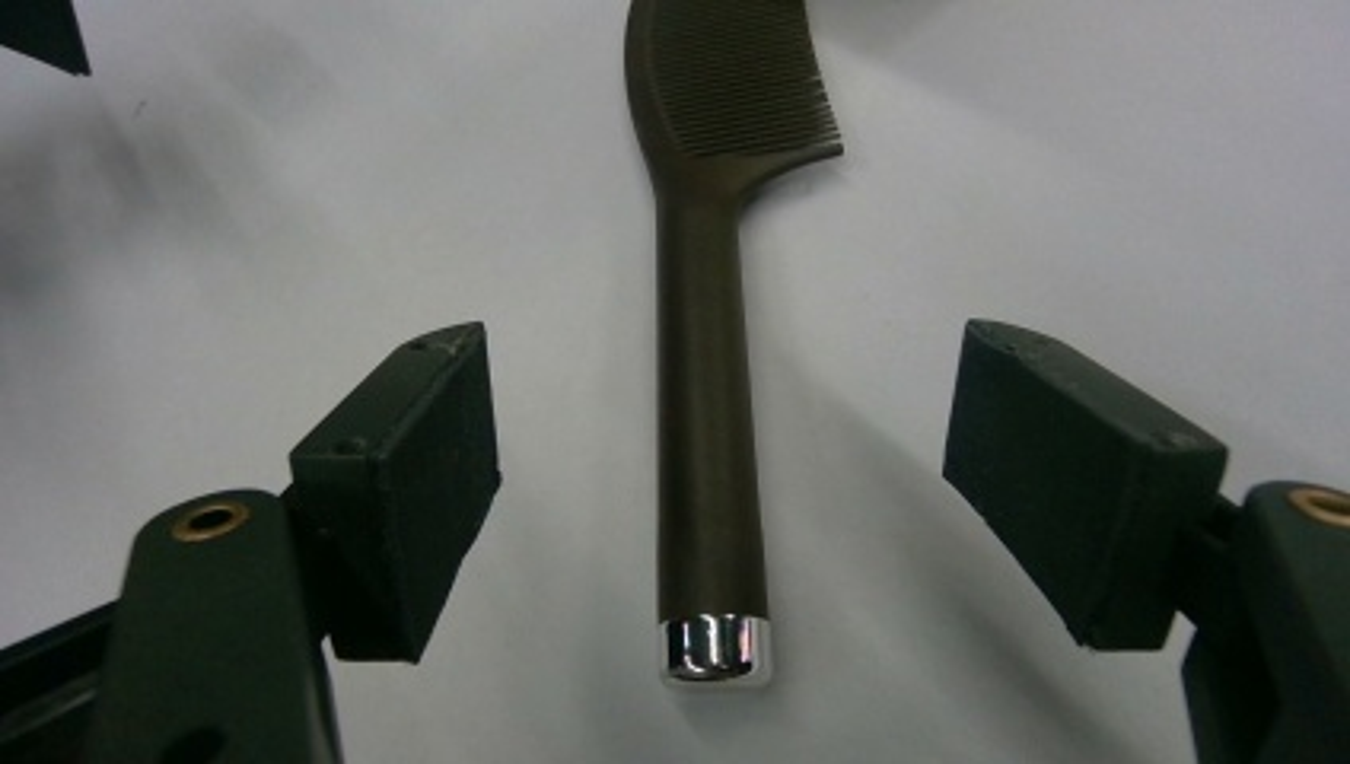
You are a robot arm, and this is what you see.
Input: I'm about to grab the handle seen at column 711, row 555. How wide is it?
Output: 1.7 cm, roughly.
